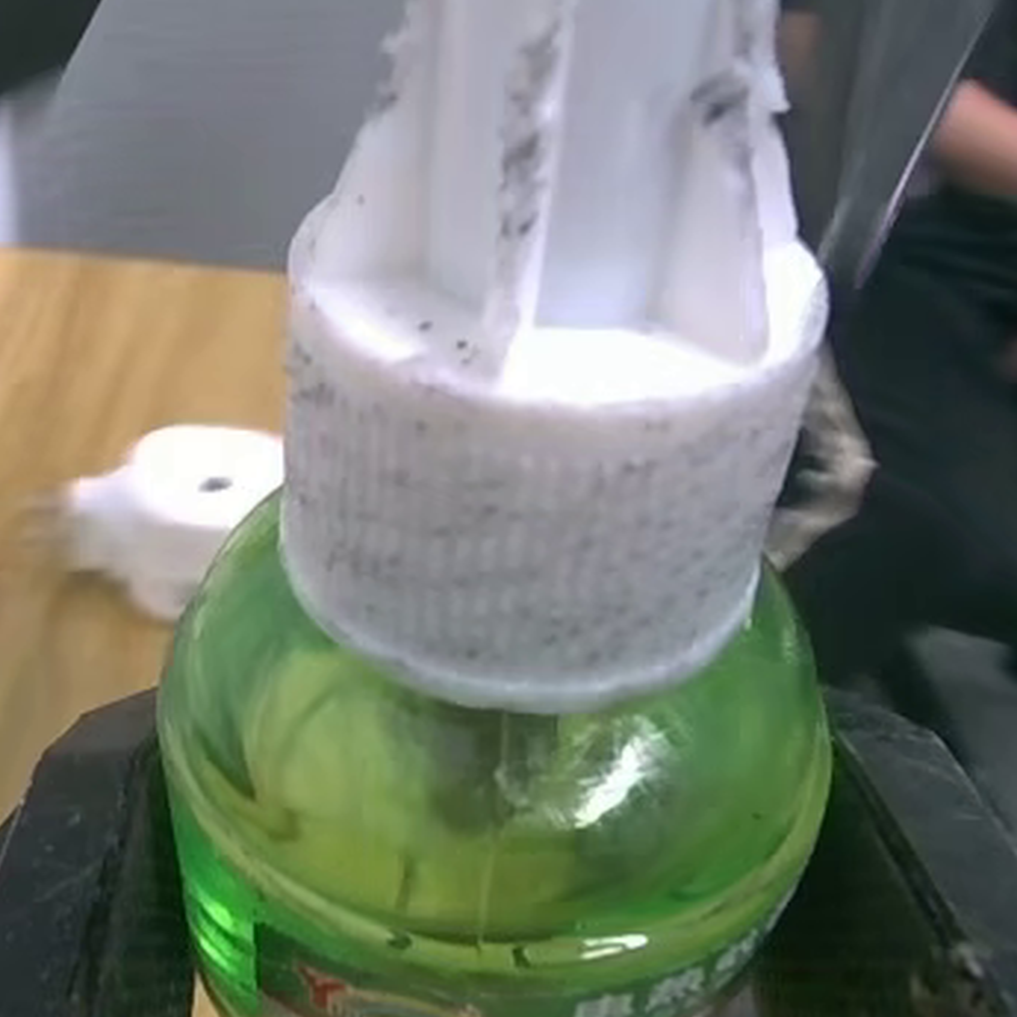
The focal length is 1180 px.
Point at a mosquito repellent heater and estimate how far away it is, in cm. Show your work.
Location: (163, 511)
Edge pixels: (100, 576), (214, 425)
Size in the image = sqrt((214 - 100)**2 + (576 - 425)**2) = 189 px
Actual size ~ 6.2 cm
Depth = focal length * actual size / size in the image = 1180 * 6.2 / 189 = 38.7 cm
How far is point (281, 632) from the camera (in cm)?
6.4
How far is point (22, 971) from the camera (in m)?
0.061
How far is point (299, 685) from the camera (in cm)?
6.3
